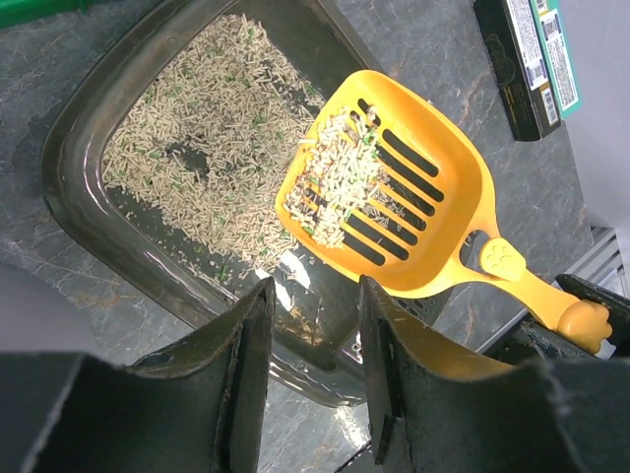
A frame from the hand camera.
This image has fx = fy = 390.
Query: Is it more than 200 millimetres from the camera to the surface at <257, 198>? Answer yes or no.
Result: yes
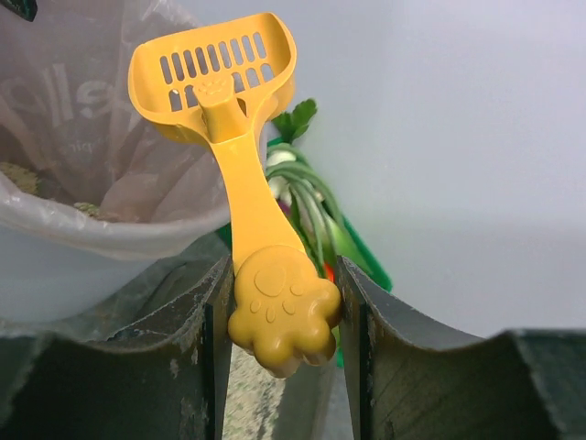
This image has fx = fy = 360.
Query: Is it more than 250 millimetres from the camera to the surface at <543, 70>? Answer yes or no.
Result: yes
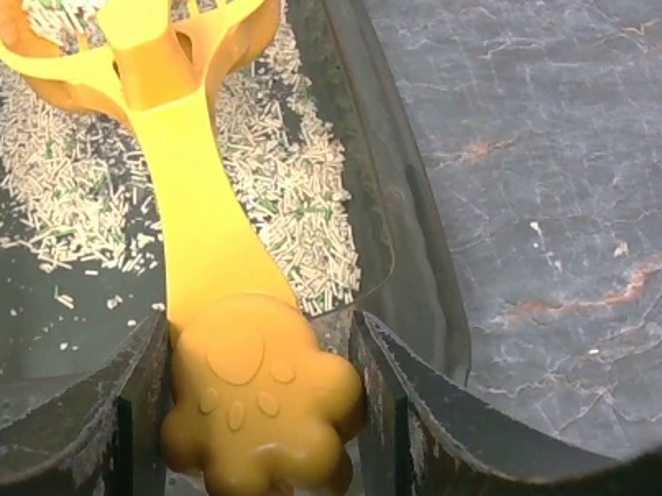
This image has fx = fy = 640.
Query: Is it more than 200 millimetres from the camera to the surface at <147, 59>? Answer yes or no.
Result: no
